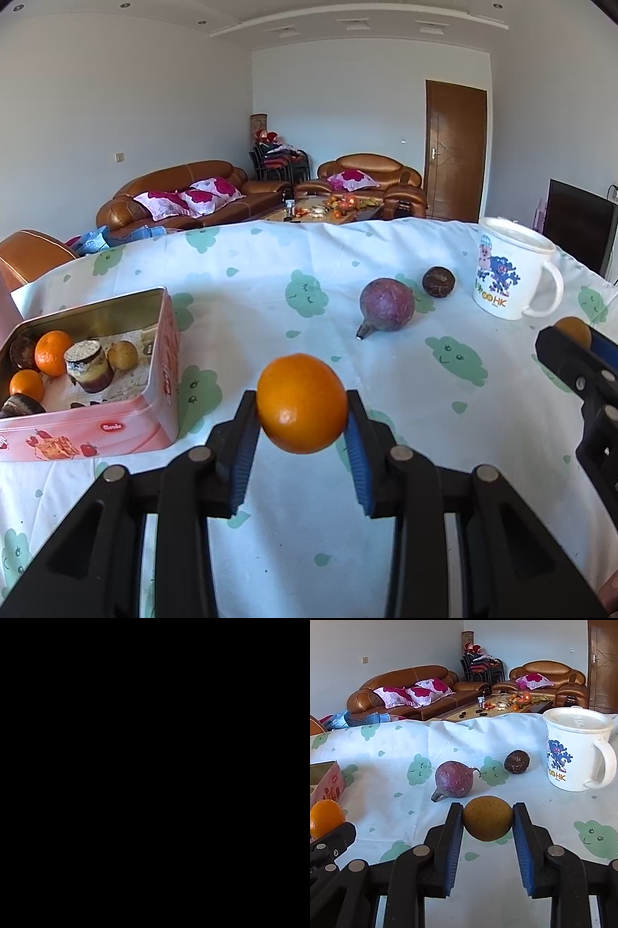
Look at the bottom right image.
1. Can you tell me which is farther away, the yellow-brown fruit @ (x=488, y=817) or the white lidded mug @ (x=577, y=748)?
the white lidded mug
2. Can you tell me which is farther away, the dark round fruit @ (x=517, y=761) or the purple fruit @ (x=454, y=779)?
the dark round fruit
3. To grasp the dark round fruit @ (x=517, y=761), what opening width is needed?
3.8 cm
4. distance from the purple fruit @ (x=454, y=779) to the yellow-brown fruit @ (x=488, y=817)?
15.7 cm
